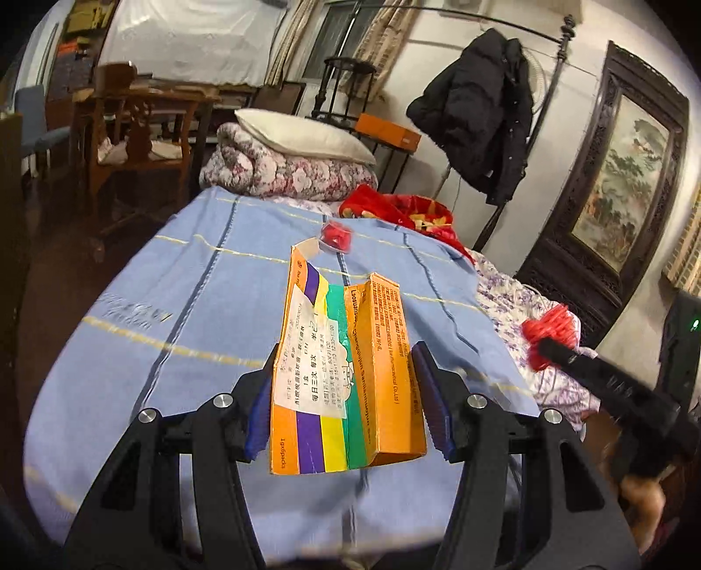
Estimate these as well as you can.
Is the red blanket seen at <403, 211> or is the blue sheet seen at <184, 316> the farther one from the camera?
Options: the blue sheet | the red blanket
the red blanket
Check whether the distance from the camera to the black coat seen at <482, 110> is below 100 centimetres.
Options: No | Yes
Yes
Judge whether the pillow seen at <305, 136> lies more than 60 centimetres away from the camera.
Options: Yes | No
Yes
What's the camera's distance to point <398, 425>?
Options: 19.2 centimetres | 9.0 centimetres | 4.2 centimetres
9.0 centimetres
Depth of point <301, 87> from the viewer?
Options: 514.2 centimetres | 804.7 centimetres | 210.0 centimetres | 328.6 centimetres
210.0 centimetres
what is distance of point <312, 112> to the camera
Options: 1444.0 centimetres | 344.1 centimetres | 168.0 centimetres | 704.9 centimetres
168.0 centimetres
